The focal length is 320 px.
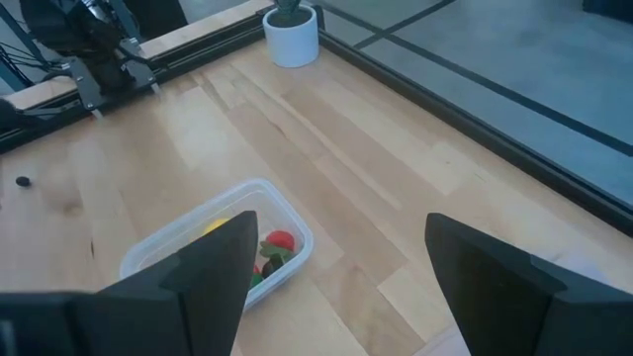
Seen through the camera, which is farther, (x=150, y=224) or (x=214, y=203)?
(x=150, y=224)

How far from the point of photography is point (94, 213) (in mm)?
437

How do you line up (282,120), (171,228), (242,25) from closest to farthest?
(171,228)
(282,120)
(242,25)

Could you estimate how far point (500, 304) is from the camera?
2.76 inches

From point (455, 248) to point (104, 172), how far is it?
53.6cm

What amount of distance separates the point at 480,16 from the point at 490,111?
3.558ft

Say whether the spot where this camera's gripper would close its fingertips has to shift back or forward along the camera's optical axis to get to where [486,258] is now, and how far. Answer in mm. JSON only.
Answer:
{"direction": "back", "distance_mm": 35}

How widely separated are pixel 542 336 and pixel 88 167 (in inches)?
23.32

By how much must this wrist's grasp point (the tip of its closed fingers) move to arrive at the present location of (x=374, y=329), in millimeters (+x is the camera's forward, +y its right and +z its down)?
(199, 46, 128)

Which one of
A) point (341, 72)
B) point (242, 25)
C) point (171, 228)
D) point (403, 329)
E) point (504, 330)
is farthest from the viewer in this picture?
point (242, 25)

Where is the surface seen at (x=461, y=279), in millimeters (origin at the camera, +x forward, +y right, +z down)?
(85, 39, 27)

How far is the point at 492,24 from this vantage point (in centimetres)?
229.0

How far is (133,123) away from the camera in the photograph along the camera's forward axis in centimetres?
55.3

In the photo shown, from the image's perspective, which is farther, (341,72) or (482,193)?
(341,72)

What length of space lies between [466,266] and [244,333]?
29.2cm

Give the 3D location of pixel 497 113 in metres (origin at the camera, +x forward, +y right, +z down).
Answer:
(1.727, 0.988, -0.352)

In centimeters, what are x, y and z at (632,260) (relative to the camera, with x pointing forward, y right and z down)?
(32.5, 32.3, 8.4)

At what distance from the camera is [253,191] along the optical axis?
369 mm

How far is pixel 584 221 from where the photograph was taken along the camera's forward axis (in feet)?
1.163

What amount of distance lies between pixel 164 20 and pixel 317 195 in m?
1.526

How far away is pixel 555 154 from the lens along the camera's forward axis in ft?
4.958

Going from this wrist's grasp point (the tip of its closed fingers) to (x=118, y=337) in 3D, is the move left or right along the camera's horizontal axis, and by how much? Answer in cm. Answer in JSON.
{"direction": "left", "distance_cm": 3.8}

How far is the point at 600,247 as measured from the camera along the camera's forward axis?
13.19 inches

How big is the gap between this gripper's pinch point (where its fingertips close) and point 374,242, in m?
0.268

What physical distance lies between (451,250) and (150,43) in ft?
2.697

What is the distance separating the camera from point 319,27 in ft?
2.225
